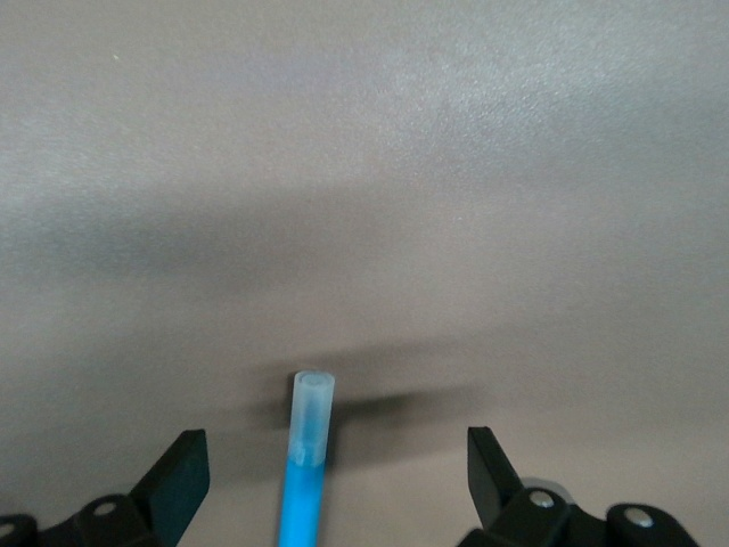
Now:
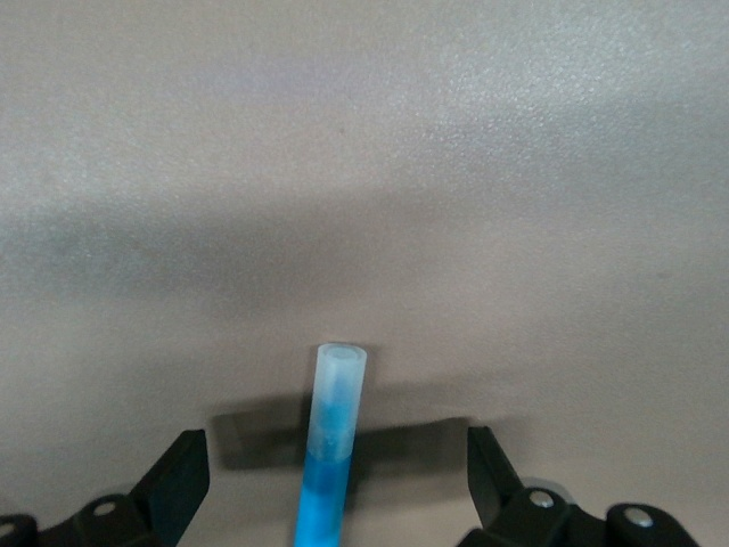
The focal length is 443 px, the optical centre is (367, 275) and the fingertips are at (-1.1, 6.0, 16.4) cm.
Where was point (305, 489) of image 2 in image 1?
[288, 490]
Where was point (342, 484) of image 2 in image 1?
[318, 485]
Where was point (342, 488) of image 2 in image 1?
[318, 488]
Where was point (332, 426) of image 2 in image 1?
[307, 440]
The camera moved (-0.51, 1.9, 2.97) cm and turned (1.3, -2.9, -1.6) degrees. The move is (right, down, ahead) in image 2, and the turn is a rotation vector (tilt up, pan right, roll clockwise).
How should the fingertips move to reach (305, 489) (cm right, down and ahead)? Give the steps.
Match in image 1: (288, 490)
Lens distortion: small, but the shift is too small to rely on once the turn is undone
Estimated depth ~ 14.5 cm
Right of the camera = (x - centre x) * depth / focal length = (305 - 367) * 14.5 / 443 = -2.0 cm
Down from the camera = (y - centre y) * depth / focal length = (489 - 275) * 14.5 / 443 = 7.0 cm
From the fingertips = (right, down, depth) - fingertips = (-2.0, 7.0, 14.5) - (-1.1, 6.0, 16.4) = (-0.9, 1.0, -1.9) cm
Between the fingers? yes
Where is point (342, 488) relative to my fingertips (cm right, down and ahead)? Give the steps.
Match in image 1: (318, 488)
Lens distortion: small, but the shift is too small to rely on once the turn is undone
Estimated depth ~ 14.5 cm
Right of the camera = (x - centre x) * depth / focal length = (342 - 367) * 14.5 / 443 = -0.8 cm
Down from the camera = (y - centre y) * depth / focal length = (488 - 275) * 14.5 / 443 = 7.0 cm
From the fingertips = (right, down, depth) - fingertips = (-0.8, 7.0, 14.5) - (-1.1, 6.0, 16.4) = (0.3, 1.0, -1.9) cm
Between the fingers? yes
